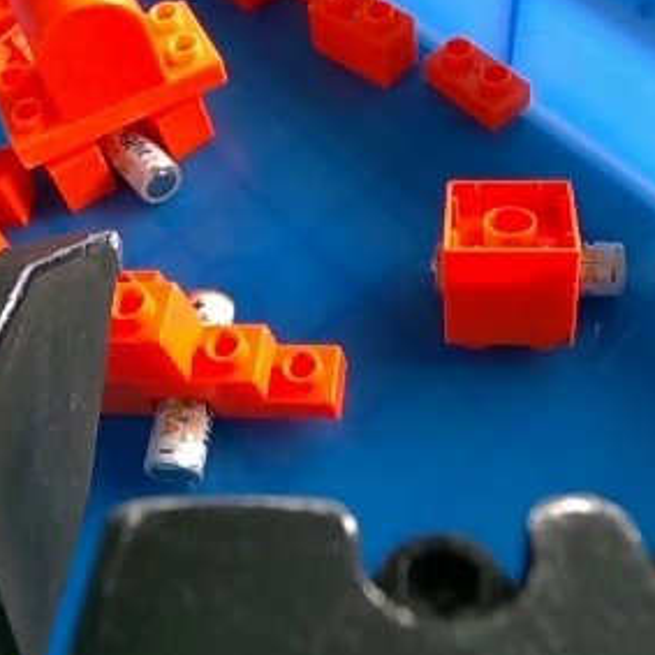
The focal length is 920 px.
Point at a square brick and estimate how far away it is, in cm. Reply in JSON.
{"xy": [505, 265], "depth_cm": 18.8}
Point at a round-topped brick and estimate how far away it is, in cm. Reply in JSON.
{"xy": [96, 42], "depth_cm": 22.6}
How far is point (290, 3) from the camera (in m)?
0.295
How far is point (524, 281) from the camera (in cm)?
19.0
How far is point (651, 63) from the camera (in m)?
0.206
